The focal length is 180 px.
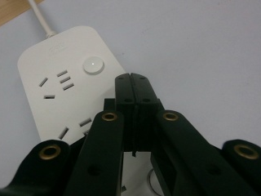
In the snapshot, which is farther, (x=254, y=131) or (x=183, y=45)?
(x=183, y=45)

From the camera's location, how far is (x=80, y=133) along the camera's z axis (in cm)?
10.2

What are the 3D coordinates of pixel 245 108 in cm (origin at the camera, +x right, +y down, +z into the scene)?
(8.8, 0.9, 14.3)

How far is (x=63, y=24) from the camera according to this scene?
194 millimetres

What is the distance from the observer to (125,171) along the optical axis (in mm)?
88

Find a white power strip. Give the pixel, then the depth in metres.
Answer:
(63, 87), 0.116 metres

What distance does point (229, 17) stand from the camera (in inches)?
7.48

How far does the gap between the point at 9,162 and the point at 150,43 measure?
0.527 ft

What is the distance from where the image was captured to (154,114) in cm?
8.3

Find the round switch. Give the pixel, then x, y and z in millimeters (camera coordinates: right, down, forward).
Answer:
(93,64), at (-26, -23, 121)

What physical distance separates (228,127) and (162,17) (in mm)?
130

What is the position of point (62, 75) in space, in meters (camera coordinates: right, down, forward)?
(-0.048, -0.016, 0.121)

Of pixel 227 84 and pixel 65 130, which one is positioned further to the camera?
pixel 227 84

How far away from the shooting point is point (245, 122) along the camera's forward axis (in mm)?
138

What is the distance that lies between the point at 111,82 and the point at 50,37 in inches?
2.70

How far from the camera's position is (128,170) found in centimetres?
8.8

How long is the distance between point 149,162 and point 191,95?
8.5 cm

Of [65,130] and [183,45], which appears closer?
[65,130]

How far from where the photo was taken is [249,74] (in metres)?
0.157
